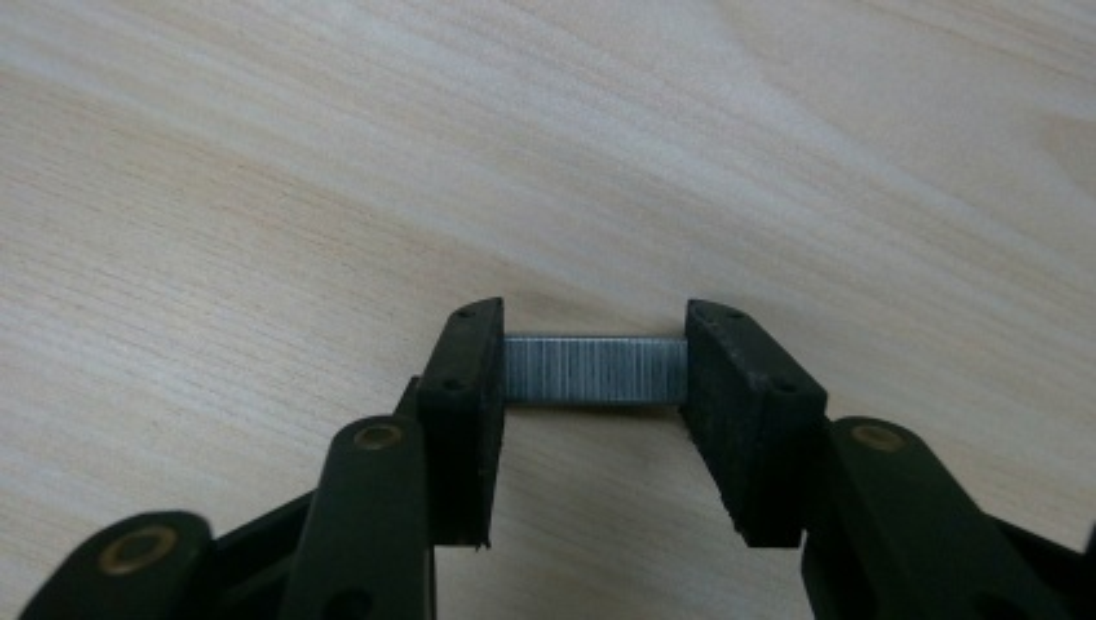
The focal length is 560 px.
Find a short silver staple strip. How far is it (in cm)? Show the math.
Position in the image: (619, 370)
Edge pixels: (595, 337), (595, 404)
Apparent span = 404 - 337 = 67 px
Real span ≈ 1.1 cm
Depth = focal length * real span / apparent span = 560 * 1.1 / 67 = 9.2 cm
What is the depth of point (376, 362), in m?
0.11
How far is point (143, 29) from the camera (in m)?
0.11
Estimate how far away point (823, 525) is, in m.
0.07
